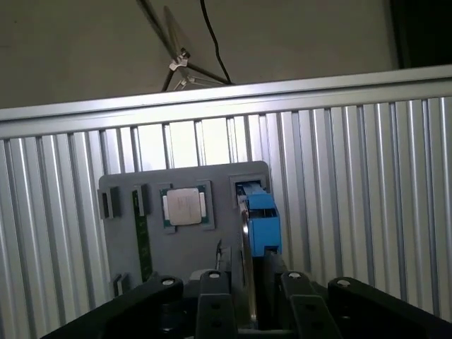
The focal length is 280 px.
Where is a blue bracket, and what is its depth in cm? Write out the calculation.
Location: (264, 225)
Endpoints: (248, 220), (278, 215)
Size in pixels = √((278 - 248)² + (220 - 215)²) = 30 px
Real size ≈ 2.1 cm
Depth = focal length × real size / size in pixels = 280 × 2.1 / 30 = 19.6 cm
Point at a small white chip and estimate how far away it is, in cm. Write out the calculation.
Location: (184, 206)
Endpoints: (182, 188), (186, 225)
Size in pixels = √((186 - 182)² + (225 - 188)²) = 37 px
Real size ≈ 4.3 cm
Depth = focal length × real size / size in pixels = 280 × 4.3 / 37 = 32.5 cm
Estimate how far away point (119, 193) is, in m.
0.331
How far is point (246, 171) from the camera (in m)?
0.331
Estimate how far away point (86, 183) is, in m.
0.342
